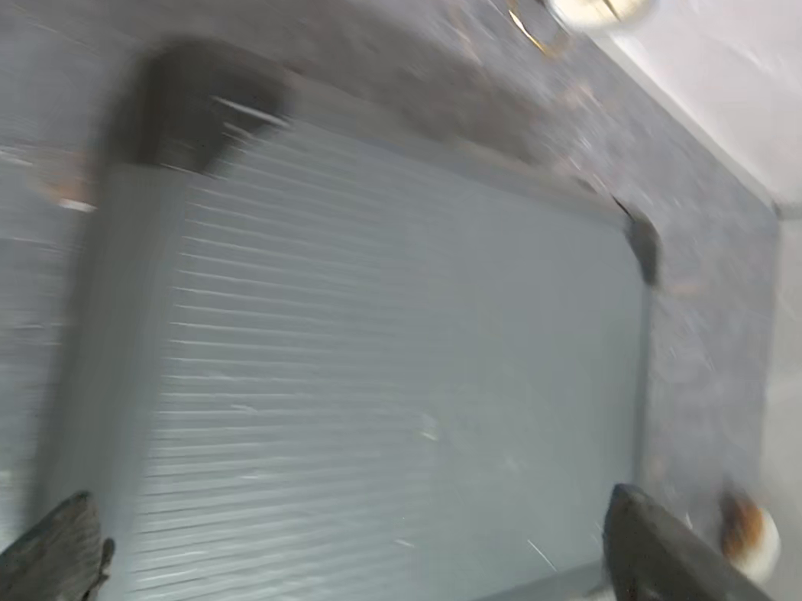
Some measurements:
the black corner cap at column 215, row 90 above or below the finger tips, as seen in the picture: Above
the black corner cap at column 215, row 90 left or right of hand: Left
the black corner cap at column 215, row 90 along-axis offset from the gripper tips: 12.3 cm
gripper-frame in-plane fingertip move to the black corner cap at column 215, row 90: Left: 4.9 cm / up: 5.0 cm
